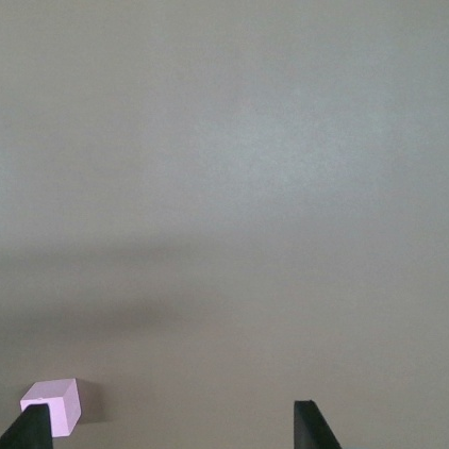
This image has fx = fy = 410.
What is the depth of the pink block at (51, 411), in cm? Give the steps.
Physical span ≈ 8.0 cm
Endpoints: (47, 381), (55, 436)
Span in the image = √((55 − 47)² + (436 − 381)²) = 56 px
Distance from the camera = focal length × physical span / span in the image = 410 × 8.0 / 56 = 58.6 cm
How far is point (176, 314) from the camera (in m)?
0.61
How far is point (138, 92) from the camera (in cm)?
55.5
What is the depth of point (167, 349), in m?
0.62
